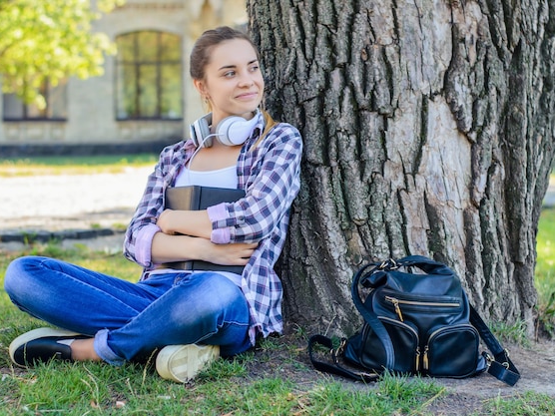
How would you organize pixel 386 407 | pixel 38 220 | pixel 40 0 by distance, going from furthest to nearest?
pixel 40 0 > pixel 38 220 > pixel 386 407

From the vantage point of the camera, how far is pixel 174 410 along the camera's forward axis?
2.85 metres

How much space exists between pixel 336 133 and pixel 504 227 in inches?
33.7

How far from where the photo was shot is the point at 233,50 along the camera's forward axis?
3603 millimetres

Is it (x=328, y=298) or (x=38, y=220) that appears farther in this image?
(x=38, y=220)

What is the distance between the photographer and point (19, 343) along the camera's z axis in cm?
337

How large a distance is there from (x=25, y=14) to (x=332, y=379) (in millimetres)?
14303

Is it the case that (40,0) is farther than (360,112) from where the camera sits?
Yes

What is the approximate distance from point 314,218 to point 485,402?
1120mm

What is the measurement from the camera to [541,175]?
387 centimetres

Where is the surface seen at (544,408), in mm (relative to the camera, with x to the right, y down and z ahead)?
(896, 673, 2852)

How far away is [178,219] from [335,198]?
0.68 metres

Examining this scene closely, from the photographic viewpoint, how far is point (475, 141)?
11.8ft

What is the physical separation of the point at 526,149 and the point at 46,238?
15.5ft

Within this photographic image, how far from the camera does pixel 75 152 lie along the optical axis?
905 inches

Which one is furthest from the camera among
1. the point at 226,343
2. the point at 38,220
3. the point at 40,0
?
the point at 40,0

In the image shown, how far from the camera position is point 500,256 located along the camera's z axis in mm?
3704

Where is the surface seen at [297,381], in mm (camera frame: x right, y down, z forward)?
(77, 651, 3175)

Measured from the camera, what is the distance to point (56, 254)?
6.67 meters

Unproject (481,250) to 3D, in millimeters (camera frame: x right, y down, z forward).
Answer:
(881, 185, 3666)

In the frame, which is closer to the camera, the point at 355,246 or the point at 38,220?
the point at 355,246

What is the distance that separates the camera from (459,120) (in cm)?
354

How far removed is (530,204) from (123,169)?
13.1m
